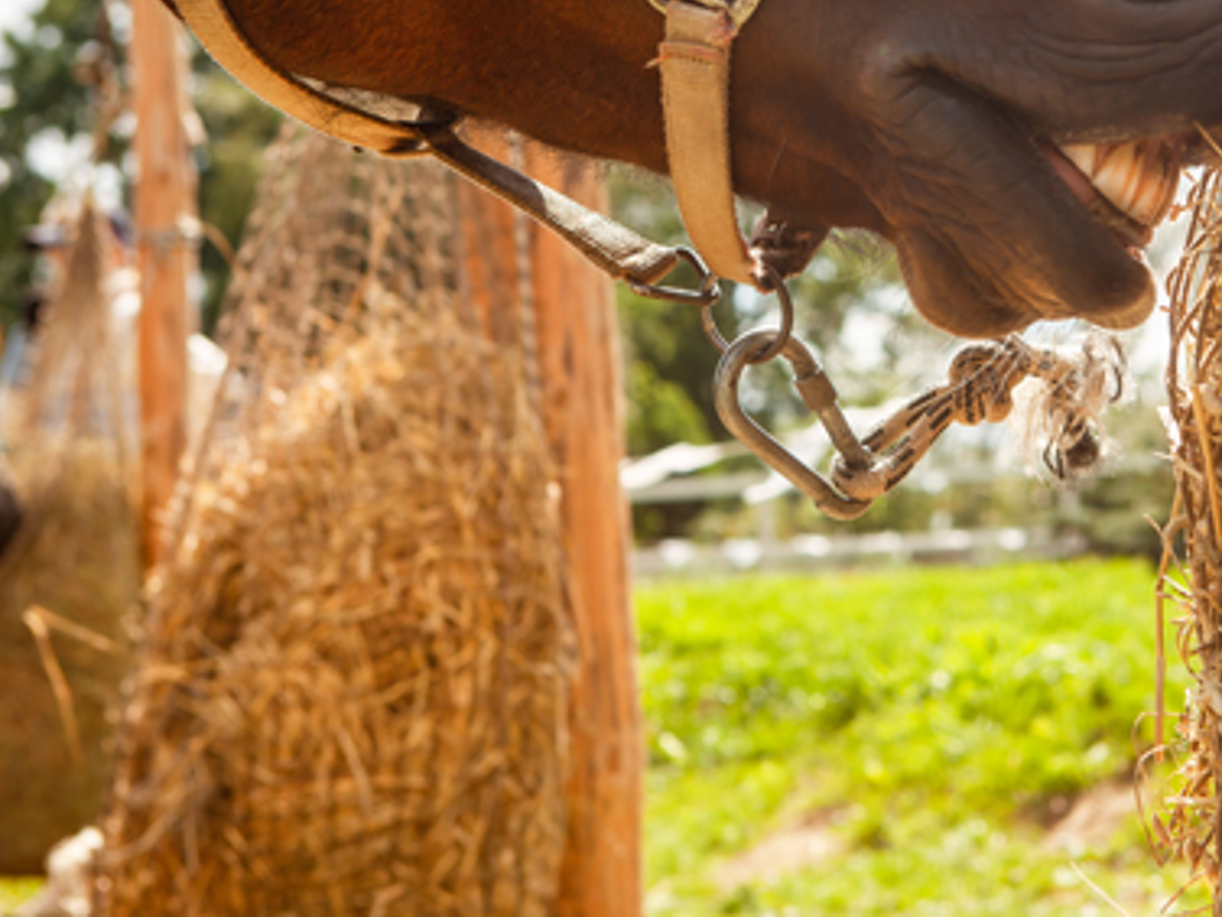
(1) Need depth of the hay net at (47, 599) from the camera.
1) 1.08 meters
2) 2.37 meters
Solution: 2) 2.37 meters
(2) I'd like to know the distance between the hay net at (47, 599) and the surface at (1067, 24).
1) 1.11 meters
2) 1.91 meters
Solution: 2) 1.91 meters
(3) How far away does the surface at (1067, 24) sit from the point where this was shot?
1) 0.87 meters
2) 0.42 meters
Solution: 1) 0.87 meters
